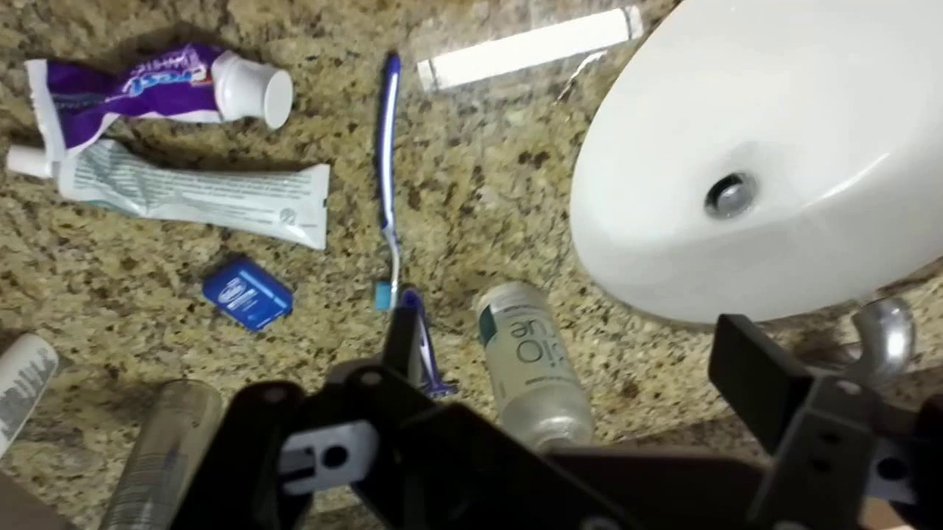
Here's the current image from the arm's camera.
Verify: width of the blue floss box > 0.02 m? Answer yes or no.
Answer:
yes
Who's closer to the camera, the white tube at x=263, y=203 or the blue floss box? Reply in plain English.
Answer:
Looking at the white tube at x=263, y=203 and the blue floss box, the camera sits closer to the white tube.
